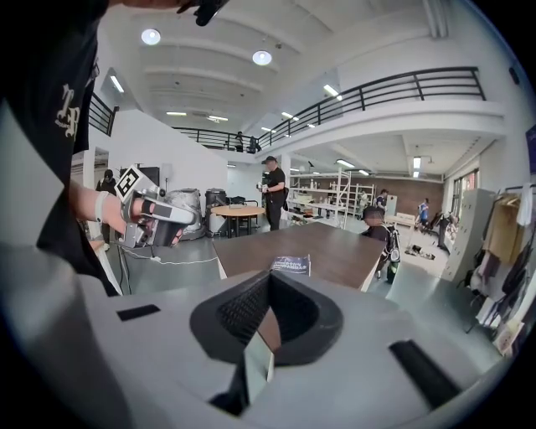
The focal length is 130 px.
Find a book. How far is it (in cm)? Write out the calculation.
Pixel: (290, 265)
Endpoints: (271, 265), (311, 265)
Span in pixels = 311 - 271 = 40 px
Real span ≈ 18.3 cm
Distance from the camera = focal length * real span / span in pixels = 130 * 18.3 / 40 = 59.5 cm
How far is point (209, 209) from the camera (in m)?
2.677
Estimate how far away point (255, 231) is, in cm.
318.5
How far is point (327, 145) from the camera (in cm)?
302.4
